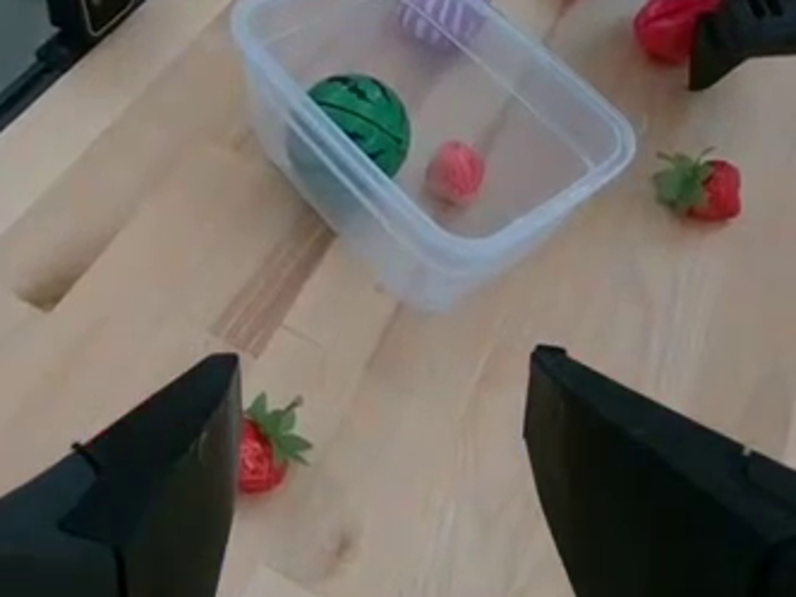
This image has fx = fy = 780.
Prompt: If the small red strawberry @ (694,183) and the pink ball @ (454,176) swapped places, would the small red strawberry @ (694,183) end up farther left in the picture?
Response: yes

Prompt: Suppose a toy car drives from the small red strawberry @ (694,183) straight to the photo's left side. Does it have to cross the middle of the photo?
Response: yes

